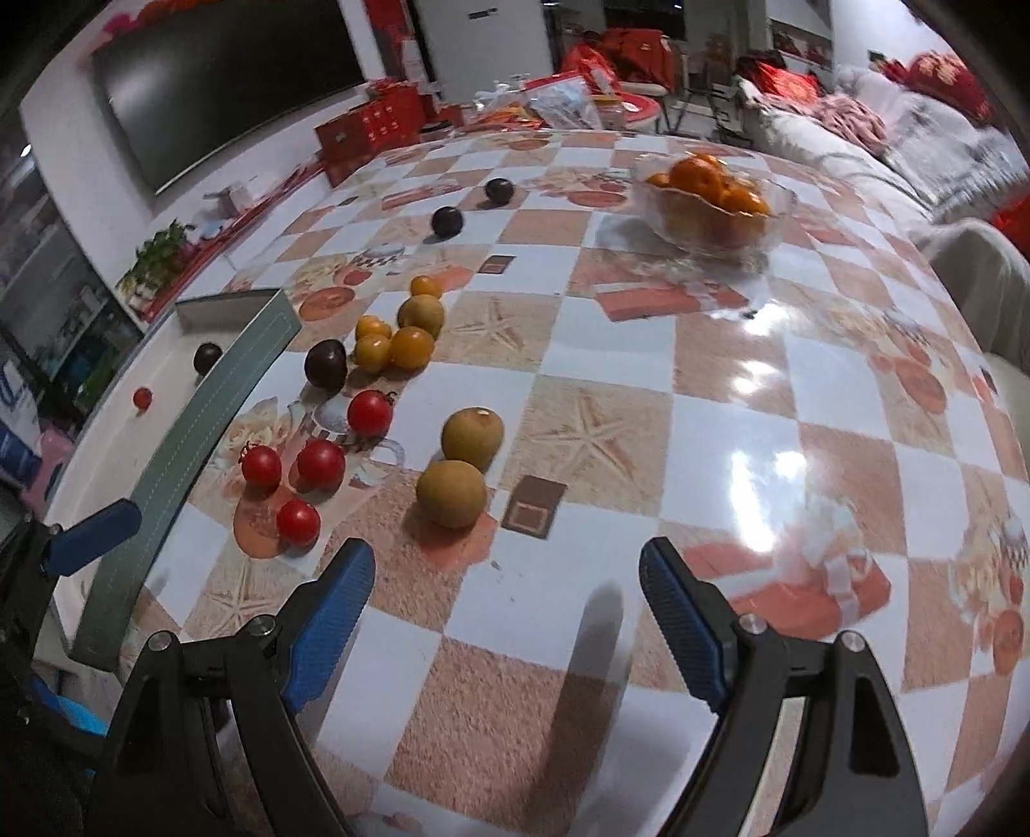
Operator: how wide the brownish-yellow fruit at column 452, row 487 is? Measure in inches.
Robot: approx. 1.1 in
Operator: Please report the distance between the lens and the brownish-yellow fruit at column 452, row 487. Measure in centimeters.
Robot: approx. 14.0 cm
